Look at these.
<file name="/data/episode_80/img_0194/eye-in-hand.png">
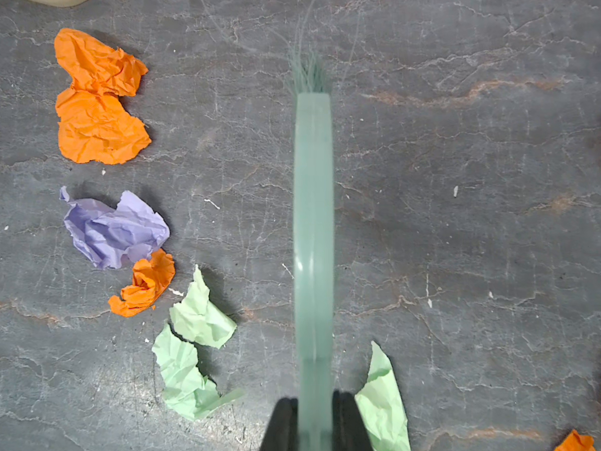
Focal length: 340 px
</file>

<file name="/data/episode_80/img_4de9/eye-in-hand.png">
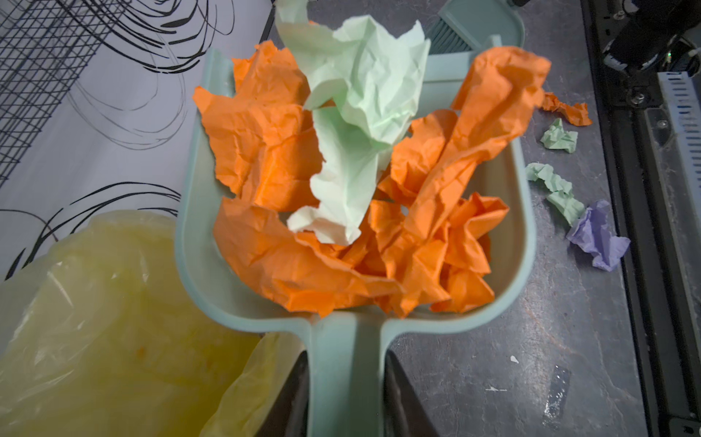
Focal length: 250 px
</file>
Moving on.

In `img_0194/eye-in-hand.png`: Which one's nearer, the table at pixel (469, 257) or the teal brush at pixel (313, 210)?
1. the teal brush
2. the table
1.
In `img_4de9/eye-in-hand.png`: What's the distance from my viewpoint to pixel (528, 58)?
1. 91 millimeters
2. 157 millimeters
1.
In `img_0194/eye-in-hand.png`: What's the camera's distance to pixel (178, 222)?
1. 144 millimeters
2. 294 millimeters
2.
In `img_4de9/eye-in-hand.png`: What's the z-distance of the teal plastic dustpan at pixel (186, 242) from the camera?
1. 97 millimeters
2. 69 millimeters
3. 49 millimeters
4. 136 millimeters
1.
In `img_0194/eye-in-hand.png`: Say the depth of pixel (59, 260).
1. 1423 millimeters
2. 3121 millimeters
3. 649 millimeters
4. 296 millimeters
4.
